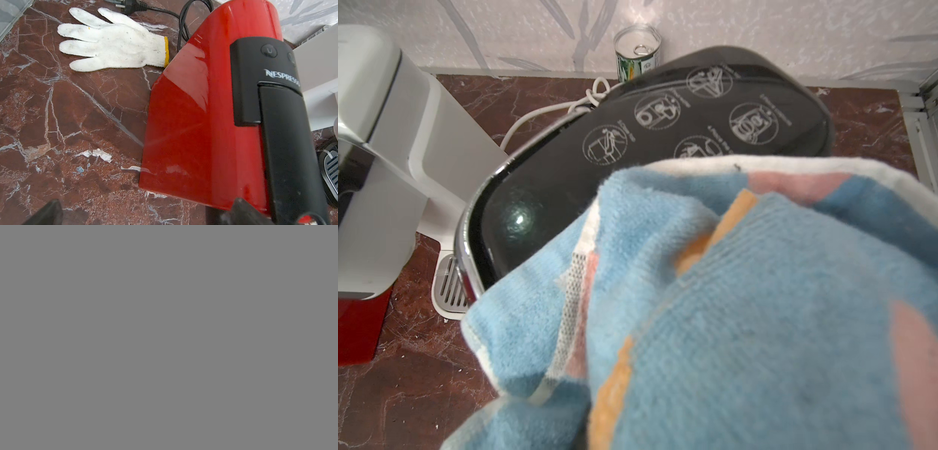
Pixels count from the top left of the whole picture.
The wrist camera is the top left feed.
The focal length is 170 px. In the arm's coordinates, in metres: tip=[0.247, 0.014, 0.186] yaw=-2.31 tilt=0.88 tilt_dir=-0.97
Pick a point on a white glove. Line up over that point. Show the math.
White glove: at (112, 43)
Going straight down, the gripper lands at: (113, 192)
Offset right in the image ≈ -0.021 m
Offset up in the image ≈ 0.247 m
Image right, in the arm's axes = (cos(yaw), sin(yaw)) = (cos(-2.31), sin(-2.31)) = (-0.674, -0.739)
Image up, in the arm's axes = (-sin(yaw), cos(yaw)) = (0.739, -0.674)
Move = offset right × image right + offset up × image up = -0.021 × (-0.674, -0.739) + 0.247 × (0.739, -0.674) = (0.197, -0.151) m
New position = tip + move = (0.247, 0.014) + (0.197, -0.151) = (0.444, -0.137) m
Length of the move = √(0.197² + (-0.151)²) = 0.248 m
Already lined up (within 0.02 m)? 0.248 ≥ 0.02, so no
